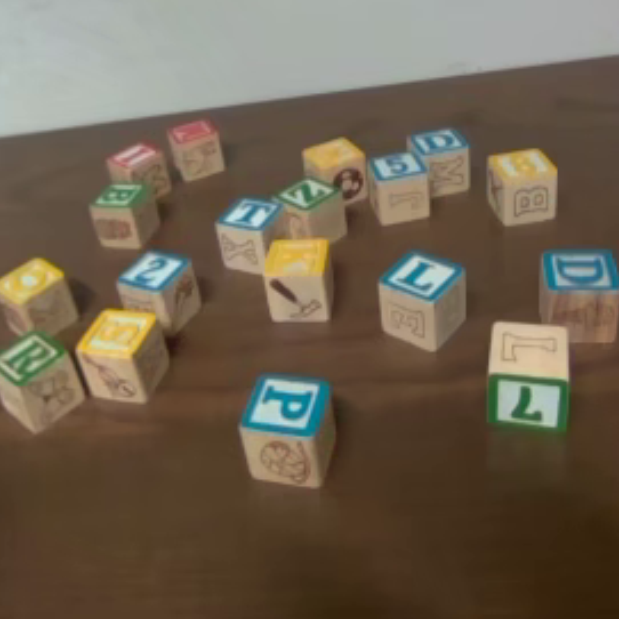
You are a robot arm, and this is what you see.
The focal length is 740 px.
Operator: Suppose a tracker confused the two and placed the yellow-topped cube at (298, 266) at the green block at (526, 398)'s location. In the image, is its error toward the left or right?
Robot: right
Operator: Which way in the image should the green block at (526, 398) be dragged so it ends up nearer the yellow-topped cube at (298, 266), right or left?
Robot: left
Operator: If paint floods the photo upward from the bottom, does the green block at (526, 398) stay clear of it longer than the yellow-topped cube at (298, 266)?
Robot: no
